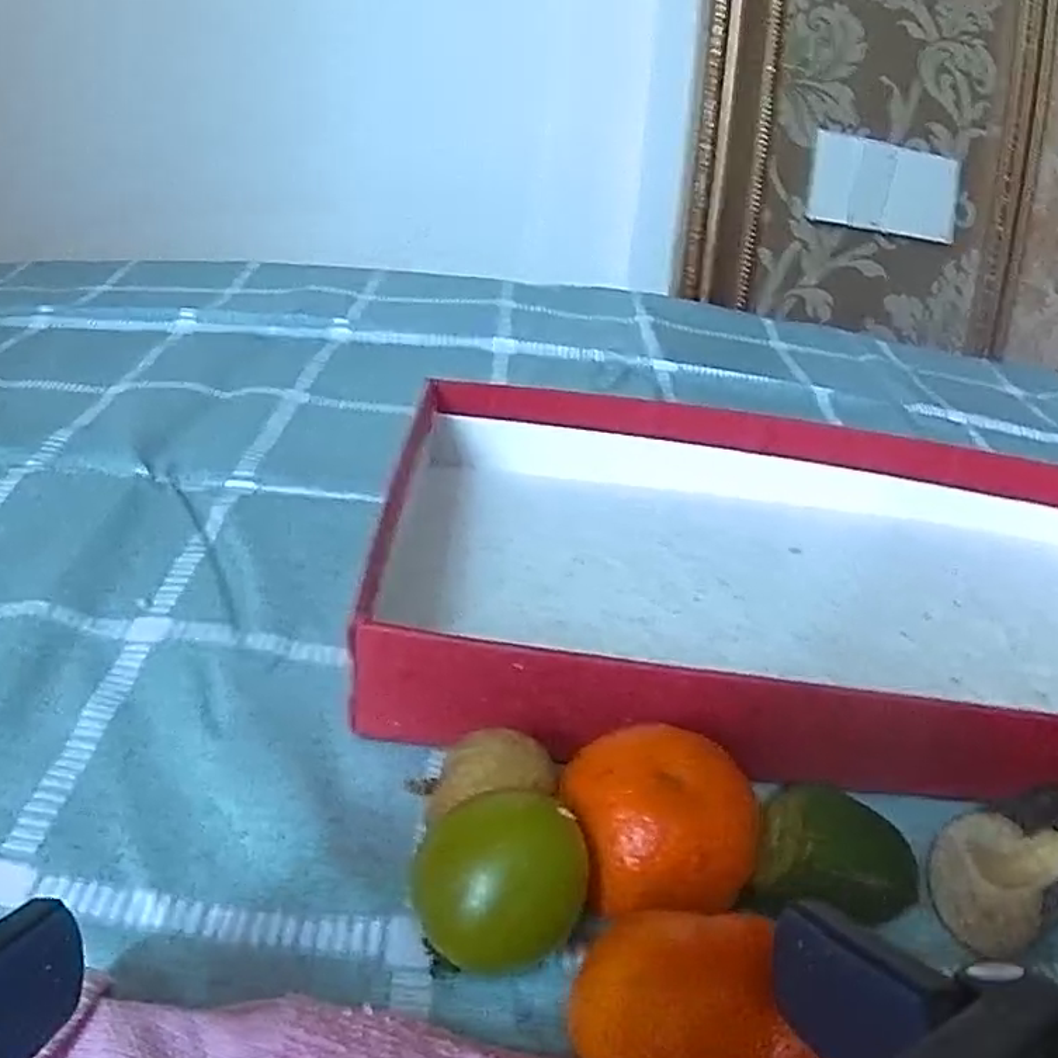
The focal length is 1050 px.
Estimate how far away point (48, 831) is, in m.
0.226
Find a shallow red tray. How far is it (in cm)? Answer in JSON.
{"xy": [824, 731], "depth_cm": 24.0}
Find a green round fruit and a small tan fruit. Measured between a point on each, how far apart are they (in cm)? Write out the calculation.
Green round fruit: at (500, 883), depth: about 18.4 cm
Small tan fruit: at (488, 769), depth: about 21.6 cm
Gap in the image plane: about 1.7 cm
Depth gap = 21.6 - 18.4 = 3.2 cm
Distance = sqrt(gap in the image plane^2 + depth gap^2) = sqrt(1.7^2 + 3.2^2) = 3.6 cm
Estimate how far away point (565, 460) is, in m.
0.403
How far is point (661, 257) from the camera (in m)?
0.906
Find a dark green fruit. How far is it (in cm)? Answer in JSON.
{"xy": [829, 852], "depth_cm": 20.5}
